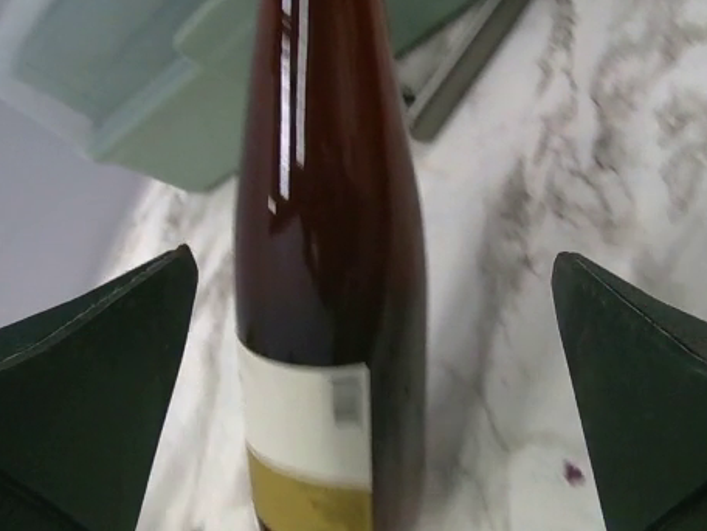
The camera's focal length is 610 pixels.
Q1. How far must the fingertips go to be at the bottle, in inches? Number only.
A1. 2.1

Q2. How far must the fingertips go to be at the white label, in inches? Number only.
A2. 3.5

